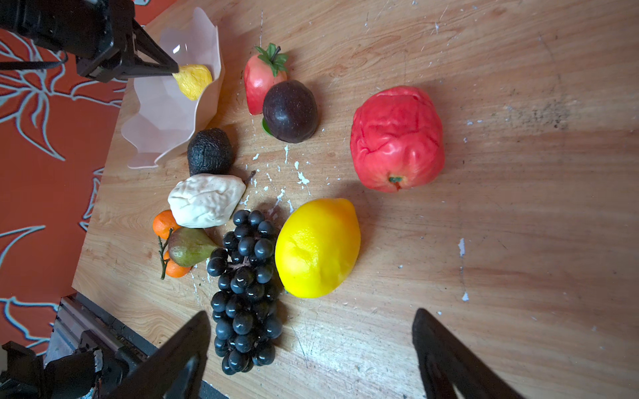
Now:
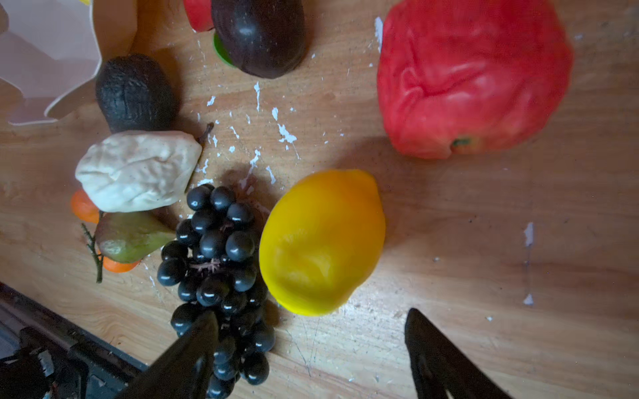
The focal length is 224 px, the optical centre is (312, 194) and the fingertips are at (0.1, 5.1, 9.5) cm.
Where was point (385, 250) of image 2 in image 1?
[365, 260]
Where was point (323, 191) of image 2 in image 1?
[316, 209]
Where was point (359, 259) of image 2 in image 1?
[341, 261]
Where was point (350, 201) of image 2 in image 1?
[333, 215]
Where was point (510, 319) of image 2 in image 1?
[453, 313]
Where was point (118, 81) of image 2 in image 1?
[203, 144]
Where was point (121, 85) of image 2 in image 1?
[203, 146]
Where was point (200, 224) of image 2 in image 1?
[240, 233]
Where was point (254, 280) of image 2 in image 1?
[271, 275]
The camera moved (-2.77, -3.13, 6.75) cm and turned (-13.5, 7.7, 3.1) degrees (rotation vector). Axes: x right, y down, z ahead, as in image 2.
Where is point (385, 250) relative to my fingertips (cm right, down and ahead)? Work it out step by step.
Match in image 1: (365, 260)
Lens distortion: small
Without the rotation = (365, 260) rotated by (13.5, -7.7, -3.1) degrees = (334, 203)
Disparity in x = 334 − 385 = -51 px
Pixels from centre = 334 − 312 = 22 px
Depth = (focal length × move right − pixels from centre × move ahead) ÷ disparity = (224 × (-2.77) − 22 × 6.75) ÷ (-51) = (-620.48 − 148.5) ÷ (-51) = -768.98 ÷ (-51) = 15.1 cm
Right of the camera ≈ 4.9 cm
Down from the camera ≈ 3.5 cm
Offset = (right, down, depth) − fingertips = (4.9, 3.5, 15.1) − (0.1, 5.1, 9.5) = (4.8, -1.6, 5.6) cm
If I closed now, would that point be between the fingertips? no
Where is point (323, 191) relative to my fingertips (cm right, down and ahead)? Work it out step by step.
Match in image 1: (316, 209)
Lens distortion: small
Without the rotation = (316, 209) rotated by (13.5, -7.7, -3.1) degrees = (285, 156)
Disparity in x = 285 − 323 = -38 px
Pixels from centre = 285 − 312 = -27 px
Depth = (focal length × move right − pixels from centre × move ahead) ÷ disparity = (224 × (-2.77) − (-27) × 6.75) ÷ (-38) = (-620.48 − (-182.25)) ÷ (-38) = -438.23 ÷ (-38) = 11.5 cm
Right of the camera = (x − centre x) × depth ÷ focal length = (323 − 312) × 11.5 ÷ 224 = 0.6 cm
Down from the camera = (y − centre y) × depth ÷ focal length = (191 − 194) × 11.5 ÷ 224 = -0.2 cm
Offset = (right, down, depth) − fingertips = (0.6, -0.2, 11.5) − (0.1, 5.1, 9.5) = (0.5, -5.3, 2.0) cm
If I closed now, would that point be between the fingertips? no
